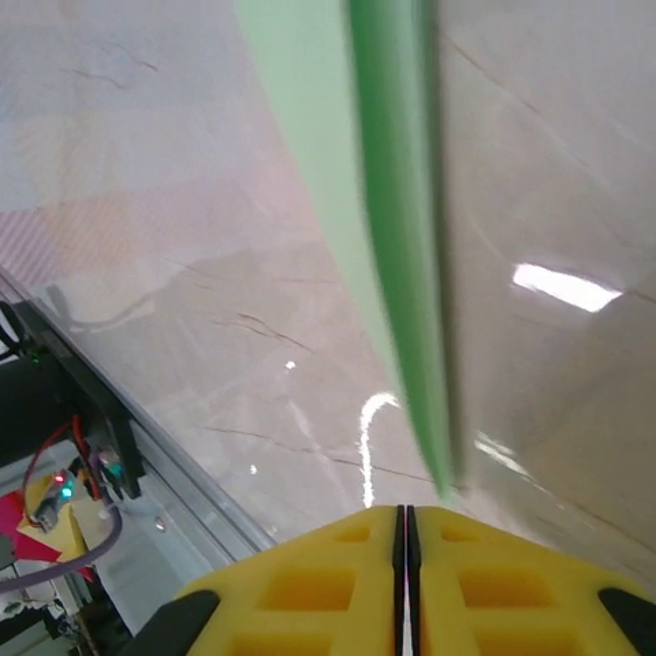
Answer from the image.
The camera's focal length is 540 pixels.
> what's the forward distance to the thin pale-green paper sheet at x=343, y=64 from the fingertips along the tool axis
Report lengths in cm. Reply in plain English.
The fingertips would draw even with the thin pale-green paper sheet at x=343, y=64 after a forward move of 3.1 cm.
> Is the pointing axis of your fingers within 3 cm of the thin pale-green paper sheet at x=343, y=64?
no
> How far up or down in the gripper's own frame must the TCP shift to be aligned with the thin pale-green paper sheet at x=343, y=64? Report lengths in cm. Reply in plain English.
The up/down offset of the thin pale-green paper sheet at x=343, y=64 from the tool axis, in the gripper's frame, is 7.3 cm up.
